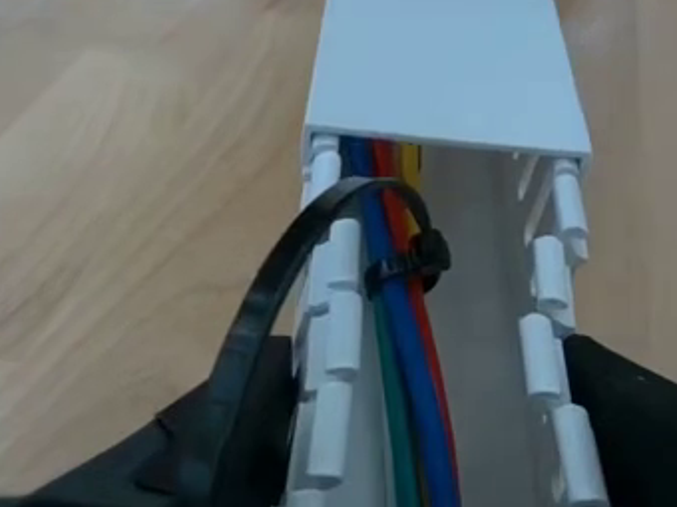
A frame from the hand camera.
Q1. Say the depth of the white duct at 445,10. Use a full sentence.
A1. The distance from the camera to the white duct at 445,10 is 13.7 cm.

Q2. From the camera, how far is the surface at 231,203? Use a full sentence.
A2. The range from the camera to the surface at 231,203 is 16.4 cm.

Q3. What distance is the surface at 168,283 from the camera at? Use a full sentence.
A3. The distance from the camera to the surface at 168,283 is 14.8 cm.

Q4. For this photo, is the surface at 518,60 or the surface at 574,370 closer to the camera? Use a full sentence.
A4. Comparing the surface at 518,60 and the surface at 574,370, the smaller distance from the camera belongs to the surface at 574,370.

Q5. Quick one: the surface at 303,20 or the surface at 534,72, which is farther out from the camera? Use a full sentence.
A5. In terms of distance to the camera, between the surface at 534,72 and the surface at 303,20 the larger belongs to the surface at 303,20.

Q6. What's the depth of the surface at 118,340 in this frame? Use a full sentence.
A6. Relative to the camera, the surface at 118,340 sits at a depth of 13.8 cm.

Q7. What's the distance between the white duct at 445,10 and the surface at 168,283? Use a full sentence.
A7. distance from the white duct at 445,10 to the surface at 168,283 is roughly 8.5 cm

